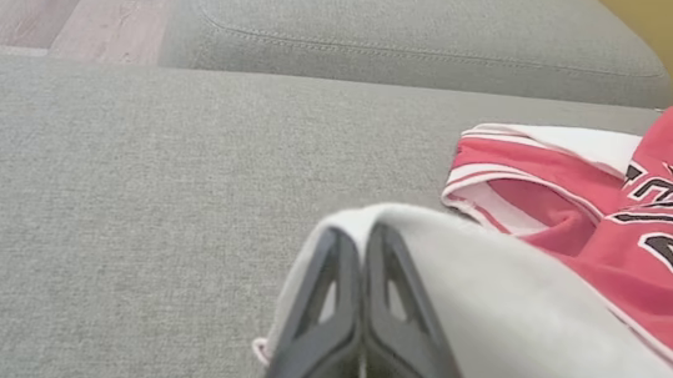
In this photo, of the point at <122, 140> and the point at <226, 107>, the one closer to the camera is the point at <122, 140>.
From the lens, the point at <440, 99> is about 43 cm away.
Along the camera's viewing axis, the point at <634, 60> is 67 cm out.
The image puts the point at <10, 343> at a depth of 21 cm.
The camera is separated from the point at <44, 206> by 27 cm.
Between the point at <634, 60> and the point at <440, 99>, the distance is 36 cm.
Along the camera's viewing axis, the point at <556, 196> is 28 cm out.
